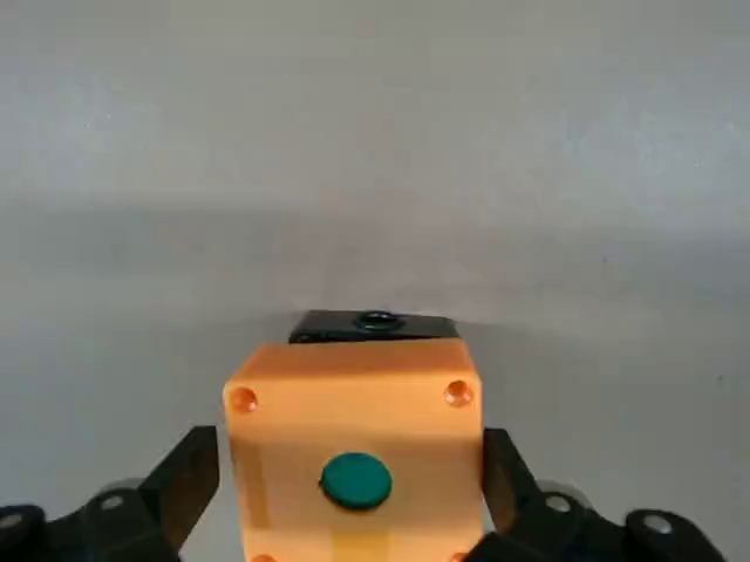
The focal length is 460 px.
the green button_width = 2.2 centimetres
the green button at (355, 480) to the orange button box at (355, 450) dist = 1.0 centimetres
